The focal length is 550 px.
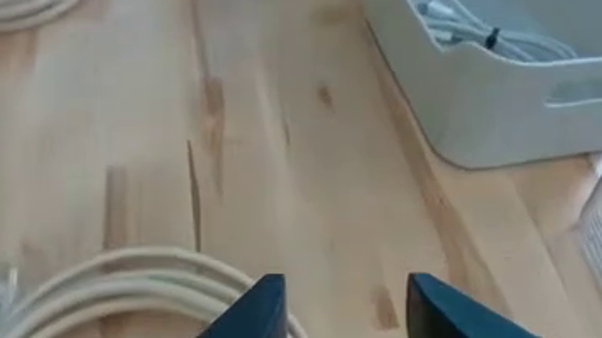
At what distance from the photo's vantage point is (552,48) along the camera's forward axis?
35.1 cm

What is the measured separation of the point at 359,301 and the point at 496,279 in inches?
2.76

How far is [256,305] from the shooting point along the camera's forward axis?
9.0cm

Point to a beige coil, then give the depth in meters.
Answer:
(109, 306), 0.224 meters

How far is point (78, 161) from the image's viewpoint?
29.2cm

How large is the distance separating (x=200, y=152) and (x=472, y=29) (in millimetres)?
195

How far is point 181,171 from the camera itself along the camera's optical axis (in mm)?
293

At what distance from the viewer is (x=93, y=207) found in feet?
0.898

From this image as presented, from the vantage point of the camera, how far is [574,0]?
36.6 centimetres

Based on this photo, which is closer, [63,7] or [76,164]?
[76,164]

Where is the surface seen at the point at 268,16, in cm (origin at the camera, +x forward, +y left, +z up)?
(38.7, 2.3, 10.5)

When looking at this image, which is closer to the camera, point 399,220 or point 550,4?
point 399,220

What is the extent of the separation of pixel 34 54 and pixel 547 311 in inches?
12.75

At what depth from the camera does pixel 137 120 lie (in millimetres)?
314

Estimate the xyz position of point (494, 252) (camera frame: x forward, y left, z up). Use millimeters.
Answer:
(275, -98, -43)

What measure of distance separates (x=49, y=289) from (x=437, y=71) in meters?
0.212

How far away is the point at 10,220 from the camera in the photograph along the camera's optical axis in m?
0.265

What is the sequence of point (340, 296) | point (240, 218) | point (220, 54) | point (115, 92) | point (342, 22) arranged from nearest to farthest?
point (340, 296) → point (240, 218) → point (115, 92) → point (220, 54) → point (342, 22)
